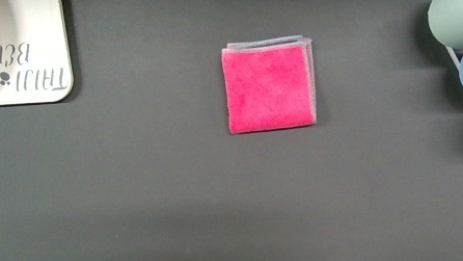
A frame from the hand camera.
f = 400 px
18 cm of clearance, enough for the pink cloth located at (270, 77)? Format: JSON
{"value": true}
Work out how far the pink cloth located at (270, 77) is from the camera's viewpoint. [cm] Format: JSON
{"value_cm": 54.8}
